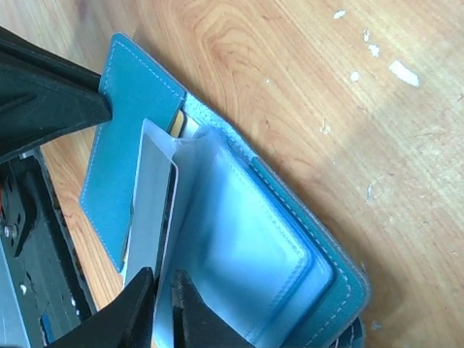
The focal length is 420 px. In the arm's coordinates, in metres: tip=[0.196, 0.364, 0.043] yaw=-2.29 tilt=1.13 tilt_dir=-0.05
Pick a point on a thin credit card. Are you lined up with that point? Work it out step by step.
Thin credit card: at (151, 208)
Where the gripper would land if lowered straight down: (218, 271)
Gap right in the picture ~ -0.012 m
Gap up in the picture ~ 0.026 m
Picture right, in the arm's axes = (cos(yaw), sin(yaw)) = (cos(-2.29), sin(-2.29)) = (-0.659, -0.752)
Picture up, in the arm's axes = (-sin(yaw), cos(yaw)) = (0.752, -0.659)
Move = gap right * picture right + gap up * picture up = -0.012 * (-0.659, -0.752) + 0.026 * (0.752, -0.659) = (0.027, -0.008) m
New position = tip + move = (0.196, 0.364) + (0.027, -0.008) = (0.223, 0.356) m
Length of the move = sqrt(0.027**2 + (-0.008)**2) = 0.028 m
Lined up (within 0.02 m)? 0.028 >= 0.02, so no
